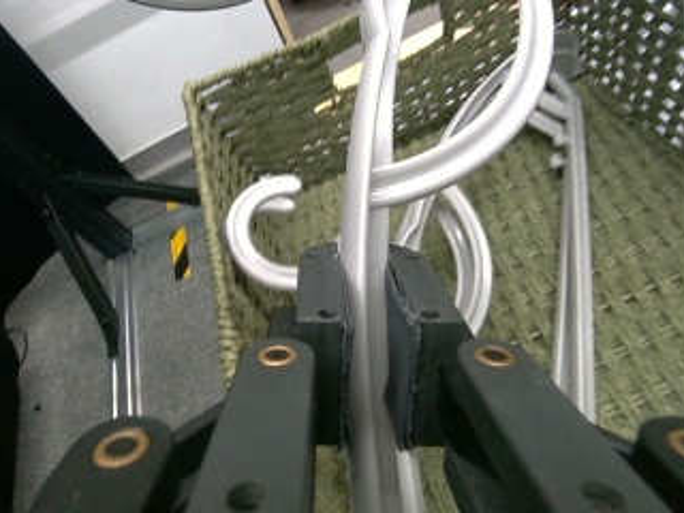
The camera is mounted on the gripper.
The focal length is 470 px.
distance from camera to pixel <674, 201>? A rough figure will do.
~0.27 m
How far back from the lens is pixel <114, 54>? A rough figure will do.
~1.20 m
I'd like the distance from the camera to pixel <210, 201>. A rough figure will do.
~0.22 m
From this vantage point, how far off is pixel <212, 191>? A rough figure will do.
~0.23 m
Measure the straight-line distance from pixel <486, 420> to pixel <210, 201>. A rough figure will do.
~0.18 m
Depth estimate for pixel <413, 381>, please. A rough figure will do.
~0.08 m
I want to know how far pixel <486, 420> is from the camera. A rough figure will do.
~0.06 m
